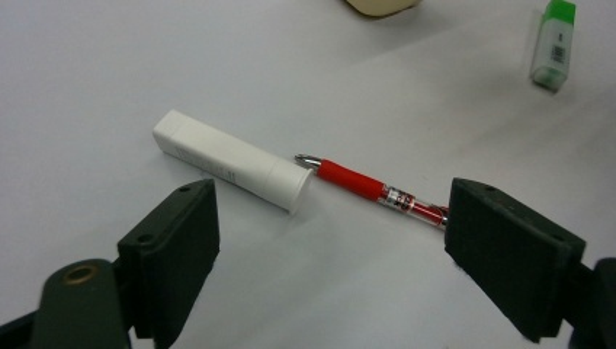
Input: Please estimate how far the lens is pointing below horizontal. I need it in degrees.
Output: 59°
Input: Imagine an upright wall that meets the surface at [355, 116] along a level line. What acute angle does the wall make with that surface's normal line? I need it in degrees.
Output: 0°
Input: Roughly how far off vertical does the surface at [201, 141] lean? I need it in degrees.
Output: 85°
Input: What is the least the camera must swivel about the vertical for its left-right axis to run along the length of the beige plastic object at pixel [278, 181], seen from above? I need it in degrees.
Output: 26°
